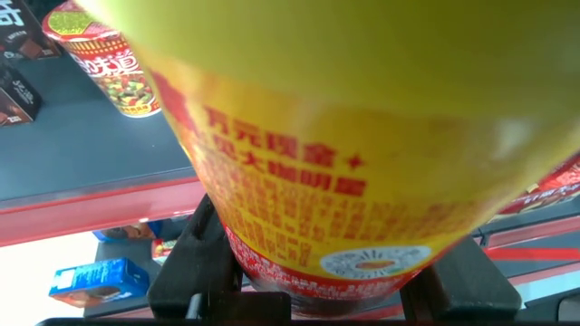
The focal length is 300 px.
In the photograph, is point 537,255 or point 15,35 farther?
point 537,255

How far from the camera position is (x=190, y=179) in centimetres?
28.4

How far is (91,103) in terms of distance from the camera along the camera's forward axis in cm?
35.1

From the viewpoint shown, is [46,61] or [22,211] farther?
[46,61]

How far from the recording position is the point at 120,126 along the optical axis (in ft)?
1.076

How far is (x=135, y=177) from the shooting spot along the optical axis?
0.286m

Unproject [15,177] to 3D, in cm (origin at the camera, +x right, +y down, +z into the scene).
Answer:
(-27.1, 1.0, 29.1)

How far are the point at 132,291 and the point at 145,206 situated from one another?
396 millimetres

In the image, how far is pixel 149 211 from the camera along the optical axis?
293 millimetres

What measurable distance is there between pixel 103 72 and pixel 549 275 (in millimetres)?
1339

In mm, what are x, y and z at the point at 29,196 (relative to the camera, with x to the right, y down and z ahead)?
(-247, 27, 279)

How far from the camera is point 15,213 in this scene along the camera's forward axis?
273mm

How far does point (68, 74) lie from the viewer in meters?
0.384

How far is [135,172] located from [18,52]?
0.282m

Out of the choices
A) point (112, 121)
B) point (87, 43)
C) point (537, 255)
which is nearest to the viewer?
point (87, 43)

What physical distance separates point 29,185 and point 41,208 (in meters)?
0.031

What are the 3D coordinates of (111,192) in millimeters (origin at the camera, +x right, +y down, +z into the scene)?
(-169, 23, 281)

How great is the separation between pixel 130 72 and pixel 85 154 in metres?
0.101

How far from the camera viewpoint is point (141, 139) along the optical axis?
315 mm

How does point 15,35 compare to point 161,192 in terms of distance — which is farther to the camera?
point 15,35

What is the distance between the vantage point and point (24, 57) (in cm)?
39.9

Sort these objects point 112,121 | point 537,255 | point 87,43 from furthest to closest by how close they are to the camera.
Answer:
point 537,255
point 112,121
point 87,43

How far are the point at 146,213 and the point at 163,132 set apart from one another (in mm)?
87
